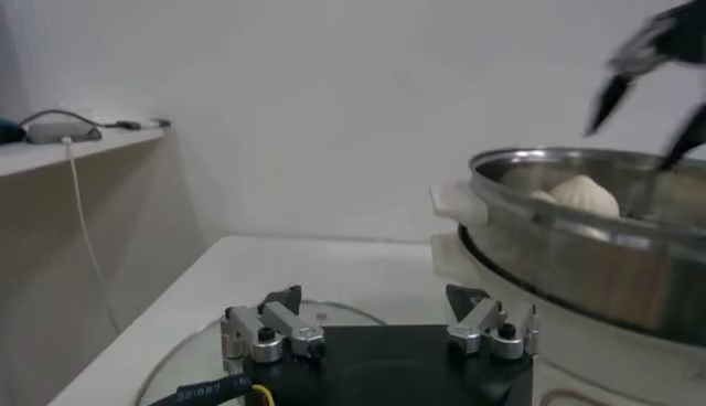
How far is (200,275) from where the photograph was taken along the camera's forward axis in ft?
1.900

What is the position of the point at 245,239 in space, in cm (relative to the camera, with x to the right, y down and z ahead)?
(-21.4, 6.4, 69.9)

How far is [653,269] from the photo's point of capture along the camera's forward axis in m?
0.216

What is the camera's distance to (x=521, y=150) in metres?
0.448

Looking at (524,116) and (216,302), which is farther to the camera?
(524,116)

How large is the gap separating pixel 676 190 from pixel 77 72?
0.931 meters

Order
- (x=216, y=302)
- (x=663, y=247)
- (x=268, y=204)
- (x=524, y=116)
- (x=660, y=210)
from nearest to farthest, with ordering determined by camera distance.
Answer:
(x=663, y=247) < (x=660, y=210) < (x=216, y=302) < (x=524, y=116) < (x=268, y=204)

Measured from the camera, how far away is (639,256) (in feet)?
0.718

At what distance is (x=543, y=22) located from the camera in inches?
22.09

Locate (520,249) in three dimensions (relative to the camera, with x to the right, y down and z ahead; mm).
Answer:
(126, 33, 278)

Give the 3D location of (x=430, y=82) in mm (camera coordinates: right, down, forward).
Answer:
(124, -207, 605)

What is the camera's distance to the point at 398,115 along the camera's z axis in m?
0.627

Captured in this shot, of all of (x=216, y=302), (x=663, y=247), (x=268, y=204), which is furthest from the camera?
(x=268, y=204)

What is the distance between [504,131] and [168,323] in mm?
591

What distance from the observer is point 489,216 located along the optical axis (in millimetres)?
307

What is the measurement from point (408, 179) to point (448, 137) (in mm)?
101

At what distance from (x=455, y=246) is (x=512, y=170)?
143 millimetres

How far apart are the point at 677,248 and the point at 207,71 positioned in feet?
2.193

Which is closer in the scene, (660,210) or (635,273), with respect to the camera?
(635,273)

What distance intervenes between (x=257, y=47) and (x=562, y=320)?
589 mm

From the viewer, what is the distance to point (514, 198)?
0.898ft

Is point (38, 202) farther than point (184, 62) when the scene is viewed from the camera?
Yes

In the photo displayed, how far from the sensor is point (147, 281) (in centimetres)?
78.0
